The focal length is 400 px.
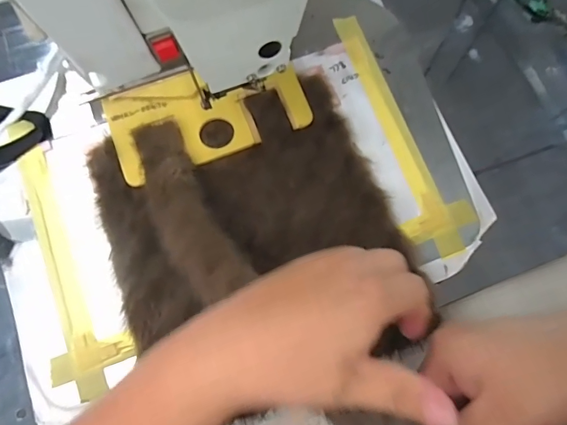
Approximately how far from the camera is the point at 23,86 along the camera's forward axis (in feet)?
1.337

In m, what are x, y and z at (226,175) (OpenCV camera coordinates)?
(-0.050, -0.033, 0.367)

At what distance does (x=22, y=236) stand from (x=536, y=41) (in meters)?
0.548

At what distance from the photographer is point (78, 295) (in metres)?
0.357

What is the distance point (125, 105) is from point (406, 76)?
0.276m

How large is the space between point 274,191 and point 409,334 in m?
0.170

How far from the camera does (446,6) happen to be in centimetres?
44.5

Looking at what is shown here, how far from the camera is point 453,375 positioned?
0.229 metres

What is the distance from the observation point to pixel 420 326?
0.836 ft

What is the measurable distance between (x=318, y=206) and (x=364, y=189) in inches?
1.82

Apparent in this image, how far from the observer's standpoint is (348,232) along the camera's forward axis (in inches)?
13.25

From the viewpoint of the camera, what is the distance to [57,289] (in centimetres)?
35.9

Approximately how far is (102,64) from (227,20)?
0.264 feet

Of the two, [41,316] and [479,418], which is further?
[41,316]

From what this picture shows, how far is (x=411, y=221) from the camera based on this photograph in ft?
1.185

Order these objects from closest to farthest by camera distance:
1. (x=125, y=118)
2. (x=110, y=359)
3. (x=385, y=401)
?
(x=385, y=401) → (x=110, y=359) → (x=125, y=118)

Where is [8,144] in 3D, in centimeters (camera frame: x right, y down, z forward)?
(-25.3, -6.2, 39.0)

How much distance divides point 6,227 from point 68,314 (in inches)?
3.93

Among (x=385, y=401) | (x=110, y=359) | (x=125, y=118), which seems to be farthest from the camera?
(x=125, y=118)

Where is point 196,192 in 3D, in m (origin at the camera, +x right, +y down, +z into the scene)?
(-0.071, -0.016, 0.338)

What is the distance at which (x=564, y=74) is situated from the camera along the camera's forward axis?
1.297 ft

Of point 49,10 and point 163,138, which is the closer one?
point 49,10

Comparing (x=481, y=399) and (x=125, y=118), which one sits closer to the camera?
(x=481, y=399)
